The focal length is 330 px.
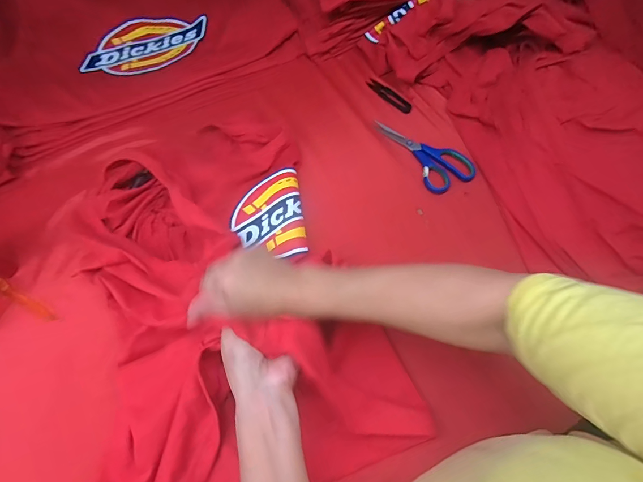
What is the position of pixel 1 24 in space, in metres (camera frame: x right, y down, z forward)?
(-0.567, -0.386, 0.581)

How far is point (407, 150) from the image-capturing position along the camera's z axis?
53.0 centimetres

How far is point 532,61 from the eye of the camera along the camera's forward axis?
522 mm

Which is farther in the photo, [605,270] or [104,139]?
[104,139]

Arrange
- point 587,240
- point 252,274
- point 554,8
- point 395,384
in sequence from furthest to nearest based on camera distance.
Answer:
point 554,8
point 587,240
point 395,384
point 252,274

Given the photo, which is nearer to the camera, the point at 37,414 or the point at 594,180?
the point at 37,414

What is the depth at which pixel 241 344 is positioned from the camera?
1.105 ft

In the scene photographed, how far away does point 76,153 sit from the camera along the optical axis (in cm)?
52.0

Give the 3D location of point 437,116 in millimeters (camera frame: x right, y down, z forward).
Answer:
(198, -212, 564)

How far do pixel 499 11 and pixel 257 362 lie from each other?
609 mm

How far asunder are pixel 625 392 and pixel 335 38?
60.6cm

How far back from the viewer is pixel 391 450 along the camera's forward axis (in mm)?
385

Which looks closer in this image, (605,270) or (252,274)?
(252,274)

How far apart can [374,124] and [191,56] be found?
35.8 centimetres

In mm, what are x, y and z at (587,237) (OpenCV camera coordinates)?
(351, -4, 439)

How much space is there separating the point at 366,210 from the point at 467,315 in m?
0.262

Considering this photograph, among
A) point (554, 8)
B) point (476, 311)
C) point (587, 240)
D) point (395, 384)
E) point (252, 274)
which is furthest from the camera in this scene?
point (554, 8)

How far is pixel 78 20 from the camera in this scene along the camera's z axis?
612mm

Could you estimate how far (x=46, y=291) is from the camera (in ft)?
1.510

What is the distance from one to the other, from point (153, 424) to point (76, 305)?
201 mm

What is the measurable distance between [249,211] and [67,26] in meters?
0.522

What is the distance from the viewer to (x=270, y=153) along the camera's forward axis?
0.508 meters

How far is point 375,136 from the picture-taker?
1.793 feet
